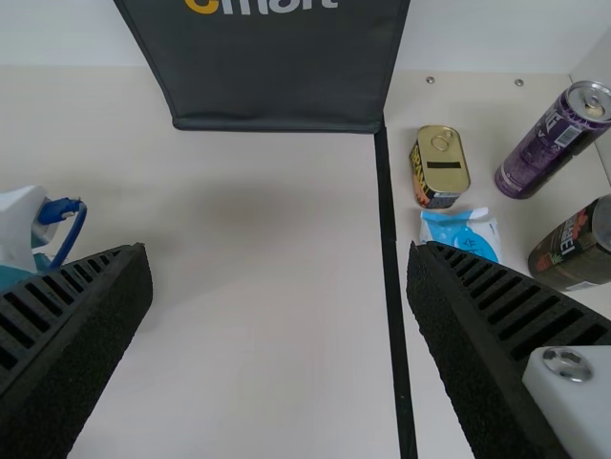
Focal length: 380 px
Q: In terms of distance from the camera, by what margin does the surface at (128, 24) exceed the surface at (30, 334)? Use centimetres. Don't use digits.
A: Thirty-two centimetres
Q: Quick one: depth of the surface at (554, 131)? Use centimetres. Don't use digits.
A: Thirty-nine centimetres
Q: Camera distance of the surface at (335, 80)? Use centimetres. Don't use digits.
A: Forty-six centimetres
Q: depth of the surface at (553, 197)
Use centimetres. Don't use digits.
A: Fifty centimetres
